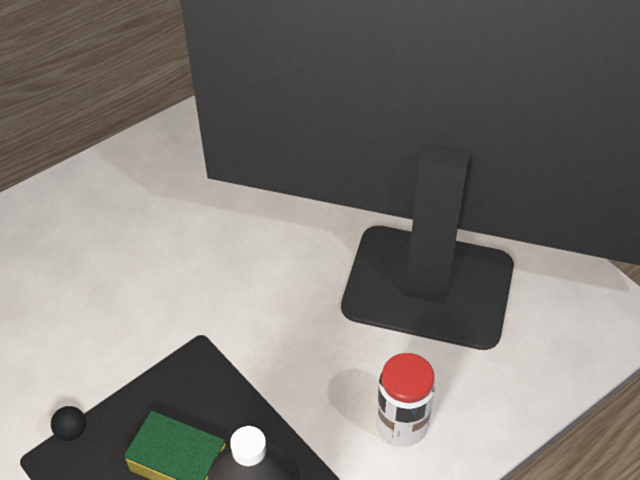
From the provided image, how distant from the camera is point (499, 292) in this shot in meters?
1.290

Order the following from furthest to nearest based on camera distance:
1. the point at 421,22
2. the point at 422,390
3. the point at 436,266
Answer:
the point at 436,266
the point at 422,390
the point at 421,22

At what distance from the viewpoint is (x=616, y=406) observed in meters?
1.884

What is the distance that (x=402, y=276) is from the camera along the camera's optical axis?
1.308 m

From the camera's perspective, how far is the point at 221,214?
1.395 metres

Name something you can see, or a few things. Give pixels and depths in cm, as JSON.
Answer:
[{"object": "monitor", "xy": [431, 136], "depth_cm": 107.9}, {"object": "sponge", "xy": [172, 450], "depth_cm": 111.2}]

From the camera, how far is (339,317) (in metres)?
1.278

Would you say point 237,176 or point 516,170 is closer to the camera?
point 516,170

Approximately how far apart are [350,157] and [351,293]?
0.229 metres

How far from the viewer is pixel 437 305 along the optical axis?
127.7 cm

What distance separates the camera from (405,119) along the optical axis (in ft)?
3.508

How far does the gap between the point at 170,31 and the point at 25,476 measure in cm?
172.4

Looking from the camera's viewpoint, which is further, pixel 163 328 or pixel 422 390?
pixel 163 328

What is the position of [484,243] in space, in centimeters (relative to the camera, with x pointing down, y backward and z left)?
(0.5, -135.6, -23.8)

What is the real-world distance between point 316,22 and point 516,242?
0.518 meters

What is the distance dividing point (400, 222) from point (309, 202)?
140 mm

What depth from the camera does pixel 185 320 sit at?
127.8 centimetres

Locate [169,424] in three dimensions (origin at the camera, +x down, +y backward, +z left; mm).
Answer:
(223, -1133, 182)
